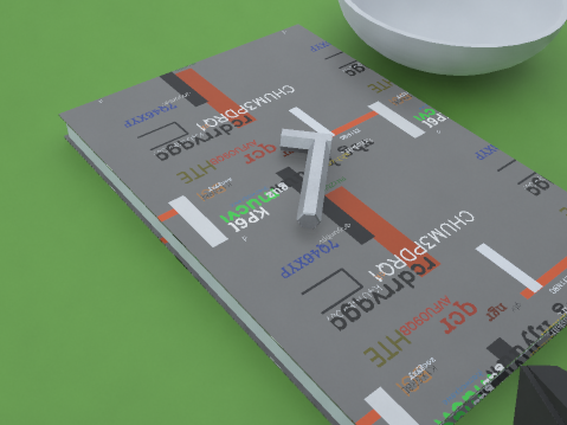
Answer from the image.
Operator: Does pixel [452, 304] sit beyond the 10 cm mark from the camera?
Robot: Yes.
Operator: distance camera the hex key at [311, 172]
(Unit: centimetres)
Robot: 24.2
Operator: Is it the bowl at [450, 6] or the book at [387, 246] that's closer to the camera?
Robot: book
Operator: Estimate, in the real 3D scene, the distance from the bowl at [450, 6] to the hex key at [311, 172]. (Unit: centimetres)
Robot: 18.2
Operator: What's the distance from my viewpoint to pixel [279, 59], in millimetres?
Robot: 310
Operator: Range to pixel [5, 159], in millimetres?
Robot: 270
